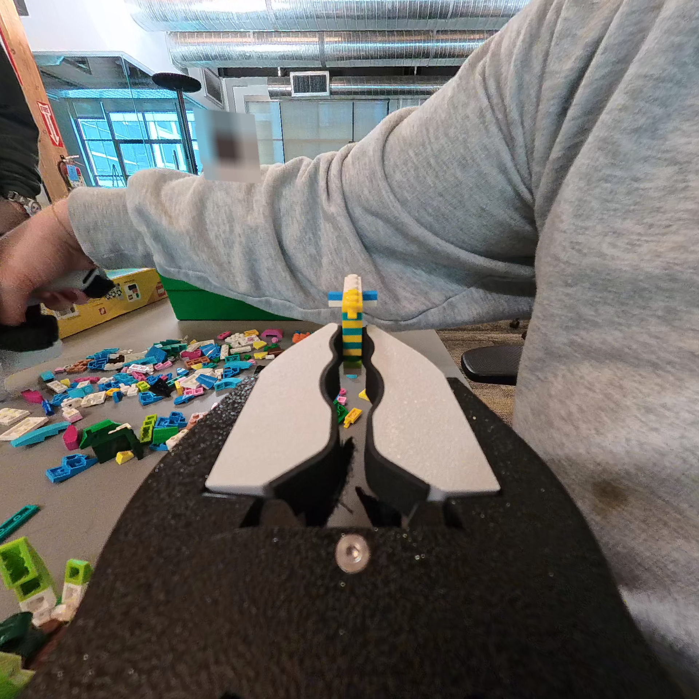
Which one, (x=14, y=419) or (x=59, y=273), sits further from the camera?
(x=59, y=273)

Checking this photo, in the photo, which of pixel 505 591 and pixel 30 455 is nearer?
pixel 505 591

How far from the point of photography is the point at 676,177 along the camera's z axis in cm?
11.8

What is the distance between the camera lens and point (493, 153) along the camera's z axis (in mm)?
179

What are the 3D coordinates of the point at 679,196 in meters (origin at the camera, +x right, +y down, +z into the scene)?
(0.132, -0.061, 0.117)

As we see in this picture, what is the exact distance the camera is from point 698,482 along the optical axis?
0.372 feet

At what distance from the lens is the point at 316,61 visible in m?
4.091

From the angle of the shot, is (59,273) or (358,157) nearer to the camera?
(358,157)

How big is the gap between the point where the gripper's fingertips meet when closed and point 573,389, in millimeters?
121

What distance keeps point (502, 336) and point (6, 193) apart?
2440mm

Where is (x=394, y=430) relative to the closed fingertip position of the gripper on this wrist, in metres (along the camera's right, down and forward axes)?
(0.011, 0.031, -0.067)

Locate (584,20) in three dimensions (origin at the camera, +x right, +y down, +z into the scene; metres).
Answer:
(0.122, -0.171, 0.152)

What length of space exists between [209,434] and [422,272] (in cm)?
21.3

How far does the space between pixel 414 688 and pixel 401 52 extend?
18.547 feet

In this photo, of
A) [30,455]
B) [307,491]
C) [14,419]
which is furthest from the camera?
[14,419]

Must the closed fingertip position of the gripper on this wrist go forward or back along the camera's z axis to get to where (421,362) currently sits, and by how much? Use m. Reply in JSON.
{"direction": "back", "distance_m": 0.042}

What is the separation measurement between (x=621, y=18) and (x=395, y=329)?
0.218 meters

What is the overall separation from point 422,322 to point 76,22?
532.4 cm

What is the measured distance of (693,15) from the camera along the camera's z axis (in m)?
0.109

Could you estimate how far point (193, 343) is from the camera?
37.5 cm

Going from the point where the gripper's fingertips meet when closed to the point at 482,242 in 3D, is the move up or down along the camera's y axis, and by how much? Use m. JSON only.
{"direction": "up", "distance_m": 0.068}

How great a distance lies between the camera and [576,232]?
149 mm

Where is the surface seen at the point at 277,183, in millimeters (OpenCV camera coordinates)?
(-64, -147, 261)

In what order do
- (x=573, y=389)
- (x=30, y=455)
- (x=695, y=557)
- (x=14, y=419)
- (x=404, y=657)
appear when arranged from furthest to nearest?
(x=14, y=419)
(x=30, y=455)
(x=573, y=389)
(x=695, y=557)
(x=404, y=657)

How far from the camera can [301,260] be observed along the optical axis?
274mm

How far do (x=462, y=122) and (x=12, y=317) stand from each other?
375 millimetres

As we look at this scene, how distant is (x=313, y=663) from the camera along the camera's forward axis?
39 mm
